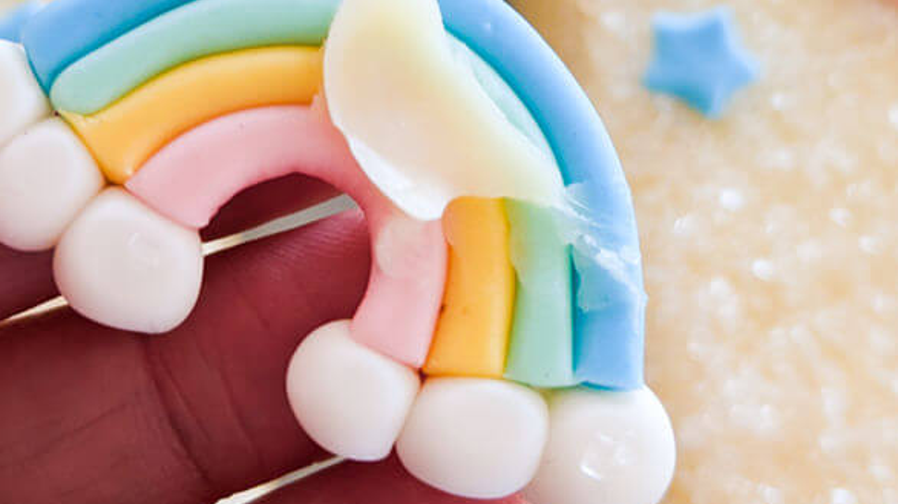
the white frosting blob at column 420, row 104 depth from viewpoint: 0.162 metres
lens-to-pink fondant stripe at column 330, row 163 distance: 0.169 metres
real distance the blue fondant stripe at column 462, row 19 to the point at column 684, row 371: 0.047 metres
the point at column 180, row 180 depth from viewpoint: 0.167 metres
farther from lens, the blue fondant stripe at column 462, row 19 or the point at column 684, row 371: the point at column 684, row 371
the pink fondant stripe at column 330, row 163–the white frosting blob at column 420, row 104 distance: 0.010 metres
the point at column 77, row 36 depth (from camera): 0.168 metres
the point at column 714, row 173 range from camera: 0.205 metres
